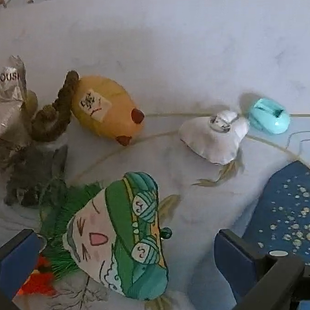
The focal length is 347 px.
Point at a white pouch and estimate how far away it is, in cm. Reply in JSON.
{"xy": [216, 138], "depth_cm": 26.0}
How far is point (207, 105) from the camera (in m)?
0.322
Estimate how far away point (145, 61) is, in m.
0.386
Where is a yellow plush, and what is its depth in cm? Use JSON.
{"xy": [105, 112], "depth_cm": 27.9}
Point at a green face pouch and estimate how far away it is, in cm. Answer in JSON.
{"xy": [126, 242], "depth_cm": 19.9}
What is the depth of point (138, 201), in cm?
20.9
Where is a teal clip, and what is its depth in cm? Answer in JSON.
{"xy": [269, 117], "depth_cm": 27.4}
